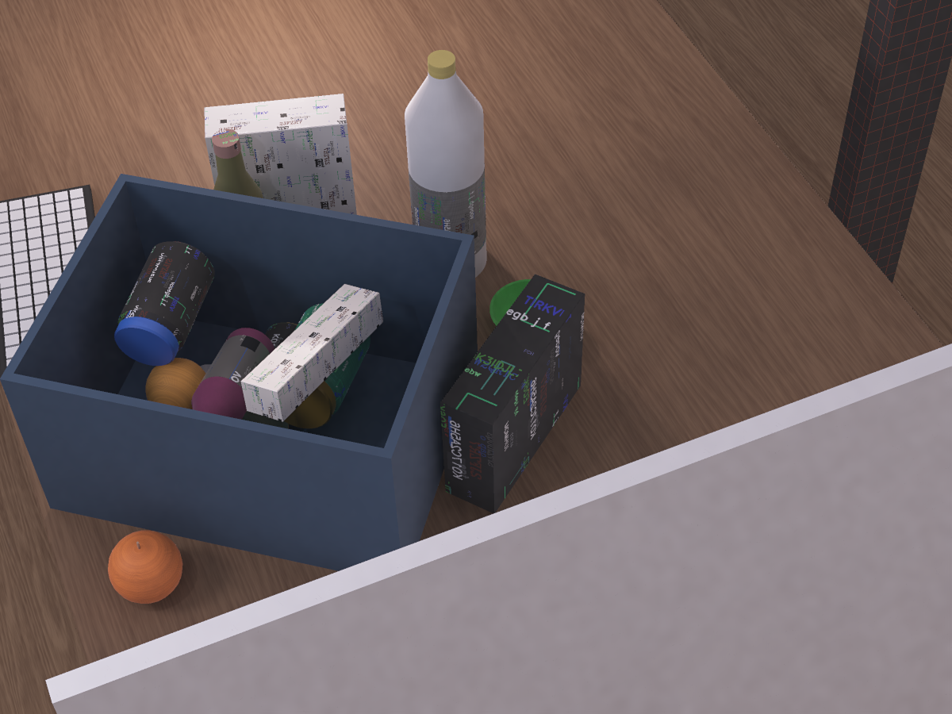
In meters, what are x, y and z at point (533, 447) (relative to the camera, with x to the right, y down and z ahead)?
(0.063, 0.098, 1.748)

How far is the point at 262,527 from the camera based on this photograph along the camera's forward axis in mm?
1645

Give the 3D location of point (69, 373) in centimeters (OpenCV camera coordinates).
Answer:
(-43.0, 1.7, 169.1)

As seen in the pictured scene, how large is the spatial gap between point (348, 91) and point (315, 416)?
632 mm

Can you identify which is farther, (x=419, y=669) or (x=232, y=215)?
(x=232, y=215)

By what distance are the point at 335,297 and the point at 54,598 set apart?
4.194 ft

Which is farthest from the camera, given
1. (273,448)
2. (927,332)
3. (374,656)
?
(927,332)

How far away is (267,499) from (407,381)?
0.288 meters

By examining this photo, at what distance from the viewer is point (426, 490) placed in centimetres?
168.0

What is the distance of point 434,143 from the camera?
1.757 meters

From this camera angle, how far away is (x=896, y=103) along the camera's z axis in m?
2.722

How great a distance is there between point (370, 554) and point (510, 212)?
1.839ft

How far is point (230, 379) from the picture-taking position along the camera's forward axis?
1654mm

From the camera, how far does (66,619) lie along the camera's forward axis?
271.1 centimetres

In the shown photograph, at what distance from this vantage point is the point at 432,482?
1.705m

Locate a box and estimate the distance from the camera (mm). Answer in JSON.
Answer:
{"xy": [512, 393], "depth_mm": 1618}

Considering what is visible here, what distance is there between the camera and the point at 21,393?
157.2cm

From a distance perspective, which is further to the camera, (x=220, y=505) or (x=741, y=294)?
(x=741, y=294)
